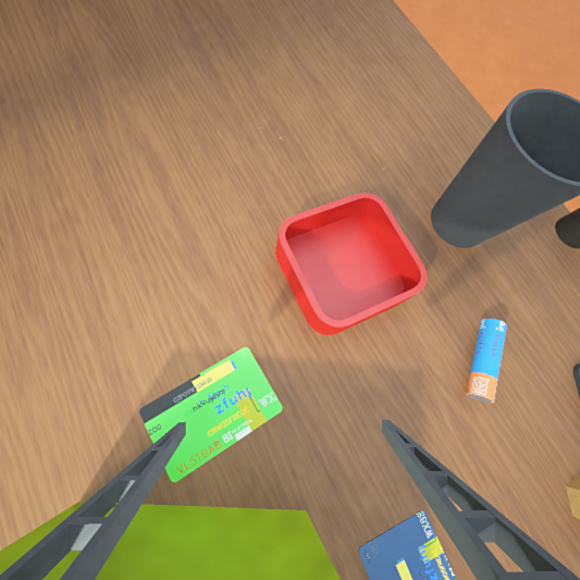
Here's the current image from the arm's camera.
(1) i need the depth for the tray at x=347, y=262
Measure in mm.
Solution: 265 millimetres
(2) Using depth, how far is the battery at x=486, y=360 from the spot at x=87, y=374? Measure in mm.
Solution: 297 millimetres
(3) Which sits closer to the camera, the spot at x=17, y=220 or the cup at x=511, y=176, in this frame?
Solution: the cup at x=511, y=176
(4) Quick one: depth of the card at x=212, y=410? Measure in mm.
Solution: 214 millimetres
